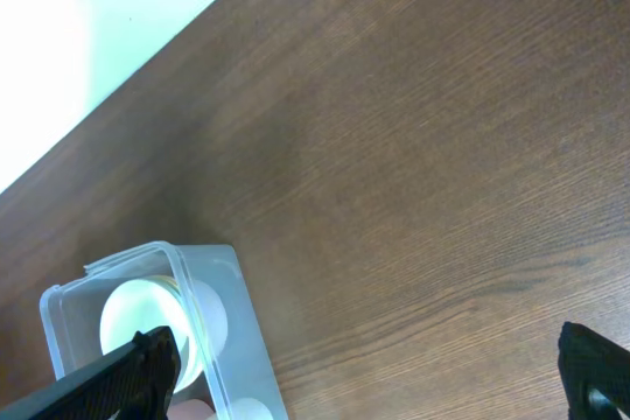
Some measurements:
[INFO] depth reading for the container at column 229, row 308: 37 cm
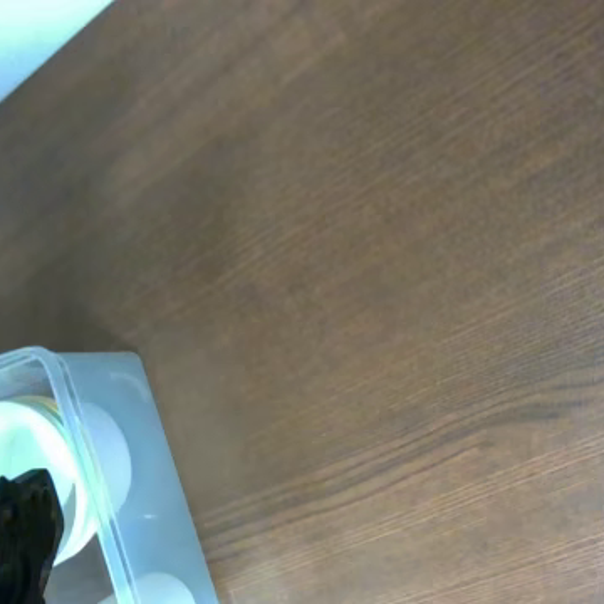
[INFO] depth reading for the container at column 151, row 487: 38 cm
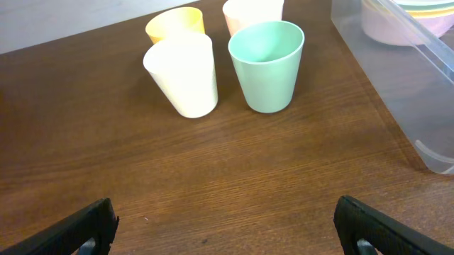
[INFO] depth reading for the cups: 21 cm
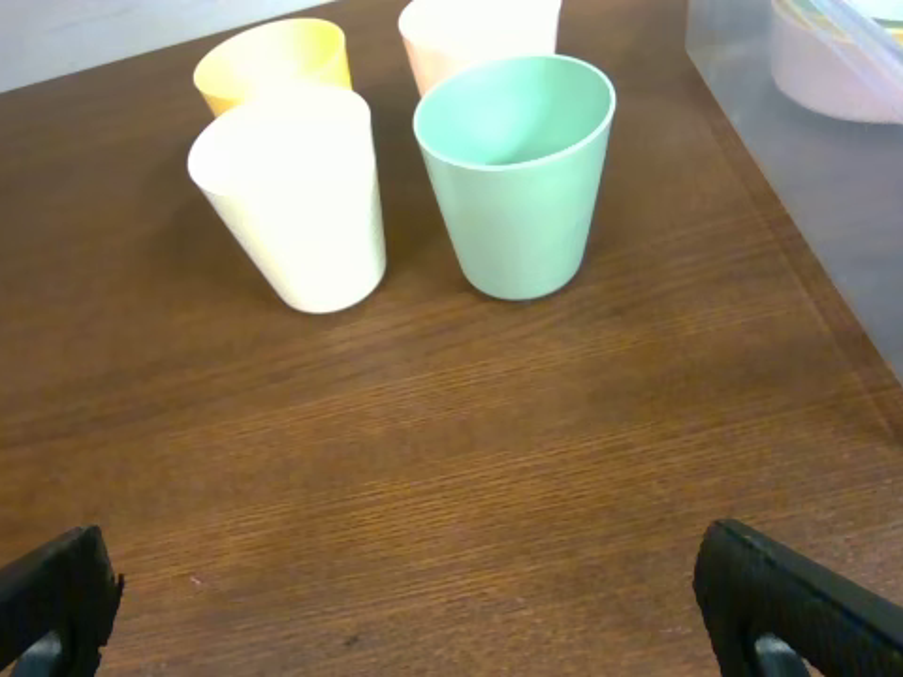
[INFO] depth reading for the stacked bowls at column 888, row 55: 19 cm
